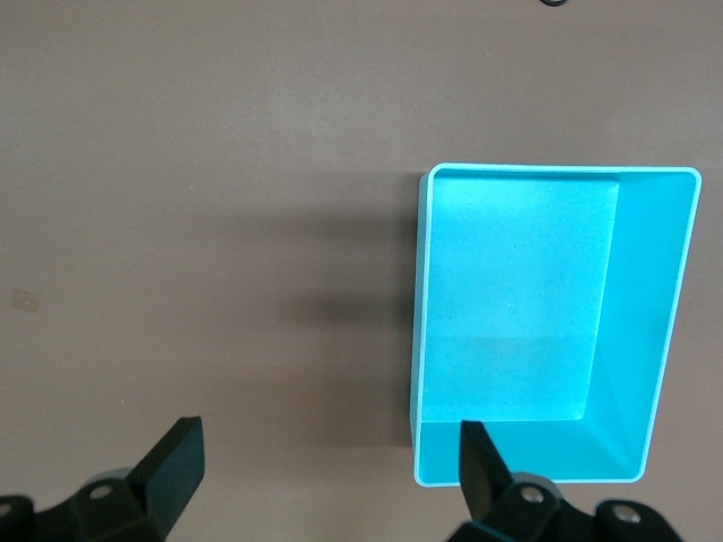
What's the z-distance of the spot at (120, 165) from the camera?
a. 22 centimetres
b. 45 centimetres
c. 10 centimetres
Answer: b.
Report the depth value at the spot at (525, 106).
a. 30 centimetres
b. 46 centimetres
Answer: b.
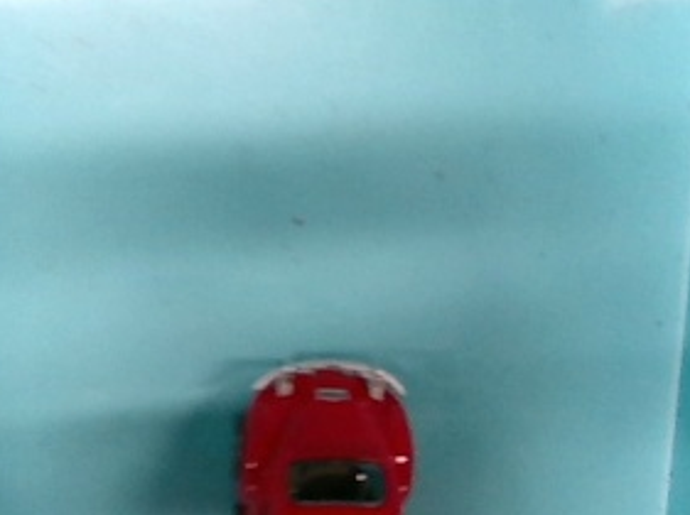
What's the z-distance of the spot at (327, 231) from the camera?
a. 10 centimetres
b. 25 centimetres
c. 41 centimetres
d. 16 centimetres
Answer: b.
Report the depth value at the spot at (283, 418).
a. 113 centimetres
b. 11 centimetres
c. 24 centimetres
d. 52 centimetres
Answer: c.
